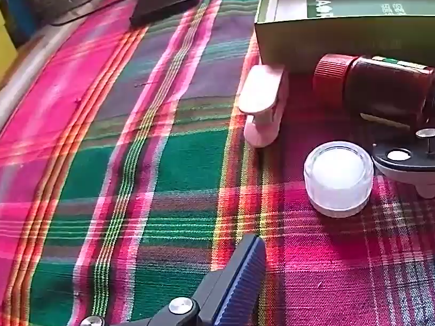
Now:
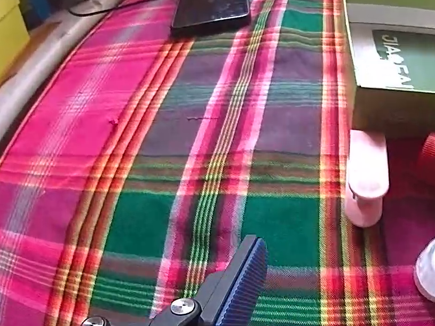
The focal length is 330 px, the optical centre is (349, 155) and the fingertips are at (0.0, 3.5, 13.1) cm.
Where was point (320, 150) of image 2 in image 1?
[236, 91]
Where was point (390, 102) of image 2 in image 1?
[292, 36]
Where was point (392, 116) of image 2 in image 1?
[298, 50]
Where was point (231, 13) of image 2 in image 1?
out of view
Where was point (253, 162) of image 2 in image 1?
[178, 108]
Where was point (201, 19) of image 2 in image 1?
[154, 7]
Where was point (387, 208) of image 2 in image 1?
[291, 132]
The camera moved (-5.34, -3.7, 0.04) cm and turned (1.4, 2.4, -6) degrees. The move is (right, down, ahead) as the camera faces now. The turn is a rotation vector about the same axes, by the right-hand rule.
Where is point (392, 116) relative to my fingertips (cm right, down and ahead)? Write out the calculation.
Same point in image 1: (298, 50)
Lens distortion: small
Corrected for the turn = (298, 50) rotated by (-1.4, -2.4, 6) degrees = (295, 53)
Shift in x = 295 - 392 = -97 px
Pixels from centre = 295 - 349 = -54 px
Depth = (focal length * move right - pixels from centre * move ahead) / shift = (330 * (-5.34) - (-54) * 0.04) / (-97) = (-1762.2 - (-2.16)) / (-97) = -1760.04 / (-97) = 18.1 cm
Right of the camera = (x - centre x) * depth / focal length = (392 - 349) * 18.1 / 330 = 2.4 cm
Down from the camera = (y - centre y) * depth / focal length = (116 - 155) * 18.1 / 330 = -2.1 cm
Offset = (right, down, depth) - fingertips = (2.4, -2.1, 18.1) - (0.0, 3.5, 13.1) = (2.4, -5.6, 5.0) cm
Between the fingers? no
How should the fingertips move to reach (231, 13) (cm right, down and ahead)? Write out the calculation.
Same point in image 1: out of view, so can't triangulate
Depth ~ 26.3 cm
Right of the camera ~ -10.6 cm
Down from the camera ~ -12.8 cm
Offset = (right, down, depth) - fingertips = (-10.6, -12.8, 26.3) - (0.0, 3.5, 13.1) = (-10.6, -16.3, 13.2) cm
Between the fingers? no
